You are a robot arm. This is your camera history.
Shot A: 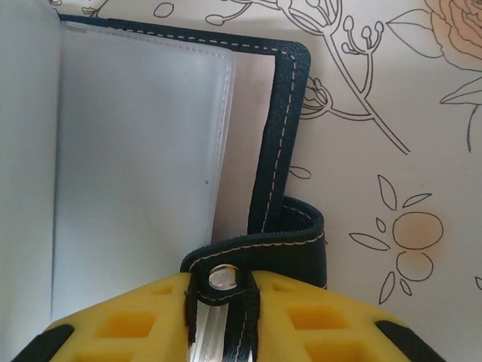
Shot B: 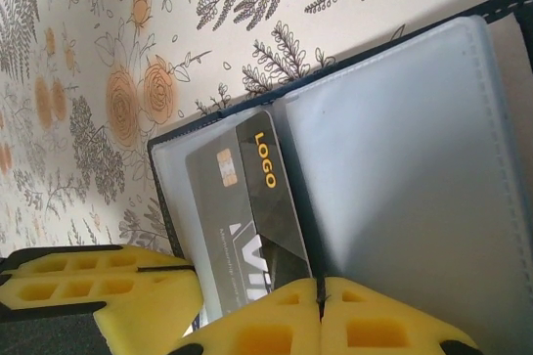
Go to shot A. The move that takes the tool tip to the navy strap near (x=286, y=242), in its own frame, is 1.6 cm to the right, 1.8 cm up and 0.3 cm back.
